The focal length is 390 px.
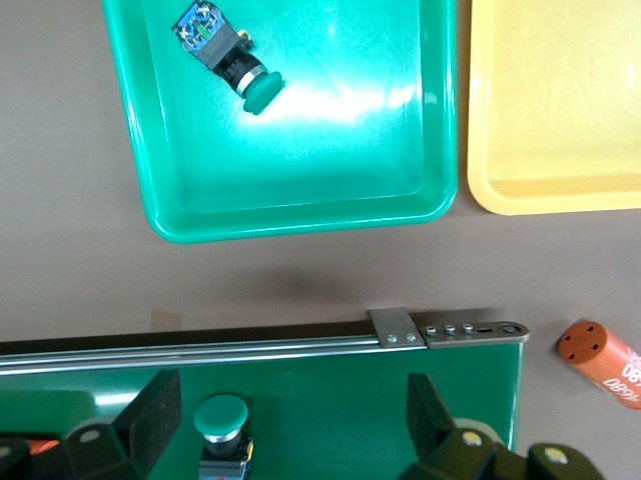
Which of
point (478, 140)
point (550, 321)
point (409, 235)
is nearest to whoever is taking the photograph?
point (478, 140)

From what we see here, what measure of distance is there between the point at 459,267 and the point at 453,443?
264 millimetres

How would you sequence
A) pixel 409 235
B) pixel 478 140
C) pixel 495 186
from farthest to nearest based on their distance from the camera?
pixel 409 235 > pixel 495 186 > pixel 478 140

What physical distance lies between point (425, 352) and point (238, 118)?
238 mm

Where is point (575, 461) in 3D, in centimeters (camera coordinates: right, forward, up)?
(6.1, 9.3, -5.3)

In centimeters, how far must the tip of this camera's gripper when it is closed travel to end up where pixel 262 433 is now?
18.1

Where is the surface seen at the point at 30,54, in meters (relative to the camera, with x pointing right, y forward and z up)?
(-0.232, 0.305, 0.149)

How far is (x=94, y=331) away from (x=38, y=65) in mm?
235

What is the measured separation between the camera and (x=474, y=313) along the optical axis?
0.362m

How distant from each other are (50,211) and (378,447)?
0.346 meters

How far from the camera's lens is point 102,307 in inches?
14.18

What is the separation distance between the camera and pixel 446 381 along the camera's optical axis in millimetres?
303

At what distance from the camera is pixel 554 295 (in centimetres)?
35.8

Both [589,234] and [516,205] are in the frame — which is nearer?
[516,205]

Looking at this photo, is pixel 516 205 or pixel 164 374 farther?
pixel 516 205

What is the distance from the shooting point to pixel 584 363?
0.337 metres

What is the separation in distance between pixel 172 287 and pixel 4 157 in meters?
0.177

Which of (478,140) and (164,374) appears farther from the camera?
(478,140)

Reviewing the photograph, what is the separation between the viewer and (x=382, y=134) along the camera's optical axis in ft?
1.050

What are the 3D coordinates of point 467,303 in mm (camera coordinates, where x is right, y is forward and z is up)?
(134, 359, -58)

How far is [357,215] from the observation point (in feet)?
1.042

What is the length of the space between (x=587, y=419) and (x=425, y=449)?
15.01 inches

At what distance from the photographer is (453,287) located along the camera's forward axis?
355mm

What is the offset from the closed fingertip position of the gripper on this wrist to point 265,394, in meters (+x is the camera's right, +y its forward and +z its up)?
(-0.034, 0.140, -0.061)

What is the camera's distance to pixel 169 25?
0.300 m

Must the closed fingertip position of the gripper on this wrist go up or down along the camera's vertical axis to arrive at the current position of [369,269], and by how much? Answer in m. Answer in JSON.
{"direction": "up", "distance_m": 0.035}

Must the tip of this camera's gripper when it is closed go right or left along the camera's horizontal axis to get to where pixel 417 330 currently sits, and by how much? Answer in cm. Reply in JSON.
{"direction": "right", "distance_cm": 8.8}
